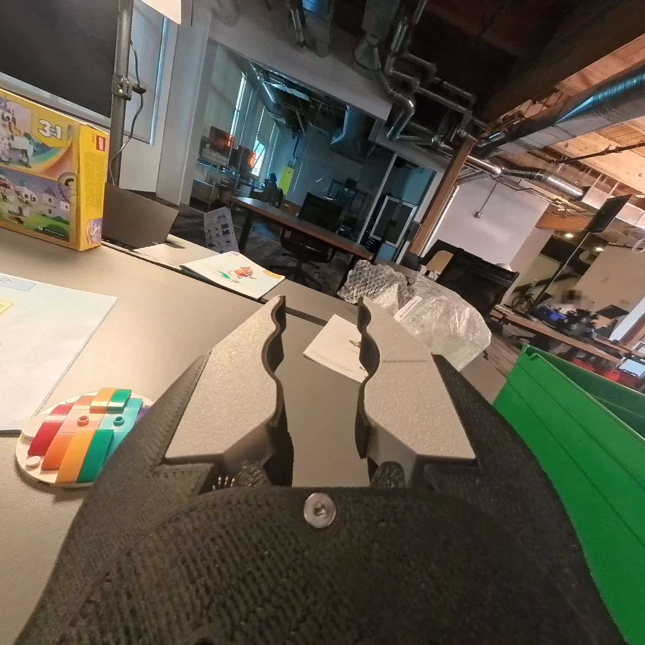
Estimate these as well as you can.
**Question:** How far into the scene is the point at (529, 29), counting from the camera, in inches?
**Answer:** around 114 in

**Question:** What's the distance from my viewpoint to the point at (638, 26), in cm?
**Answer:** around 200 cm

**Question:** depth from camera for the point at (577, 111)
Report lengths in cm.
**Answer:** around 269 cm

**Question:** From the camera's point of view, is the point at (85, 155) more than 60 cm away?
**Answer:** no

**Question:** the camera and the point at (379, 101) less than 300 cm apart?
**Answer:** no

